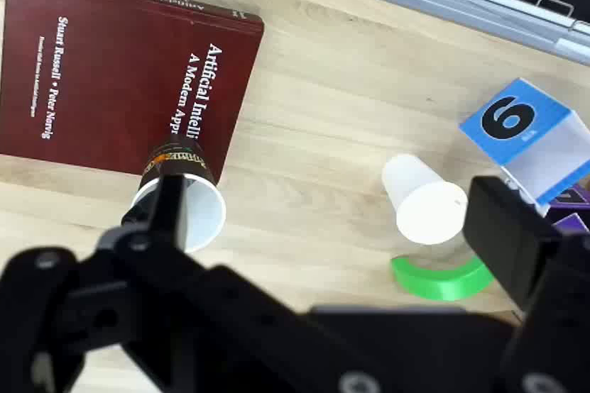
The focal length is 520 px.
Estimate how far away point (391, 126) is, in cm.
63.1
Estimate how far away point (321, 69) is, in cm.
58.4
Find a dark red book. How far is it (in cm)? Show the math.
Position in the image: (130, 57)
Edge pixels: (3, 54), (239, 110)
Size in pixels = √((239 - 3)² + (110 - 54)²) = 243 px
Real size ≈ 23.9 cm
Distance = focal length × real size / size in pixels = 520 × 23.9 / 243 = 51.1 cm
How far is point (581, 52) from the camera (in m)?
0.61
